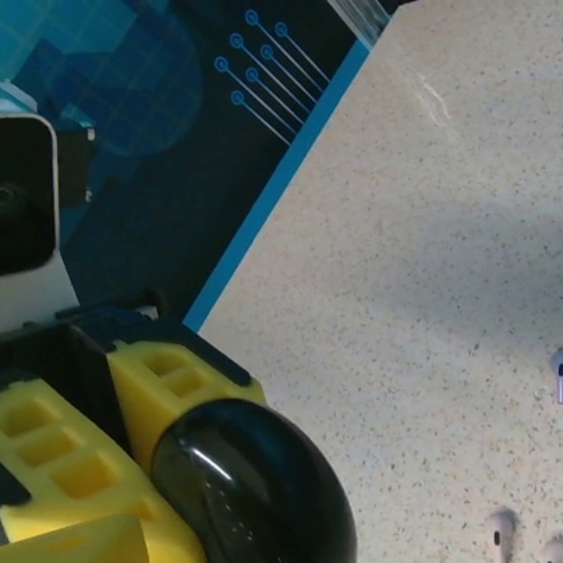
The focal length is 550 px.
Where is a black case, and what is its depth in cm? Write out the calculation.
Pixel: (259, 517)
Opposite edges: (201, 541), (336, 477)
Apparent size = √((336 - 201)² + (541 - 477)²) = 149 px
Actual size ≈ 2.8 cm
Depth = focal length × actual size / apparent size = 550 × 2.8 / 149 = 10.3 cm
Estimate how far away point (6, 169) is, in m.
0.124
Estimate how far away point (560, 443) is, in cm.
32.1
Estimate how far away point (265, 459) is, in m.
0.098
